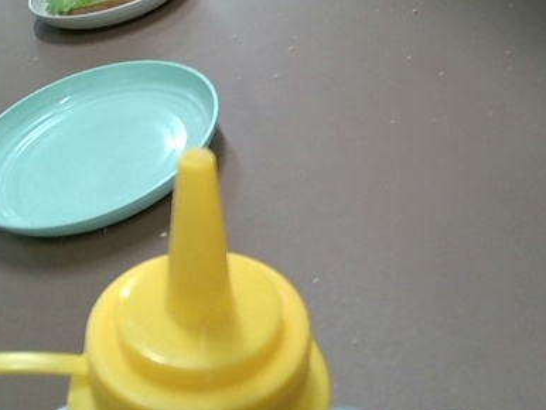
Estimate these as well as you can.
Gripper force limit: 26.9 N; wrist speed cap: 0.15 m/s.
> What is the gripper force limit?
26.9 N
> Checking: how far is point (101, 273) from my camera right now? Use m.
0.335 m
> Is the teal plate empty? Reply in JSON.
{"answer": "yes"}
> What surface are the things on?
They are on a plain grey-brown tabletop with some small crumbs on it.
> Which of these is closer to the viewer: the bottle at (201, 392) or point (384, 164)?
the bottle at (201, 392)
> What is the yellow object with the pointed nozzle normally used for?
It is normally used for squeezing out a sauce or condiment.
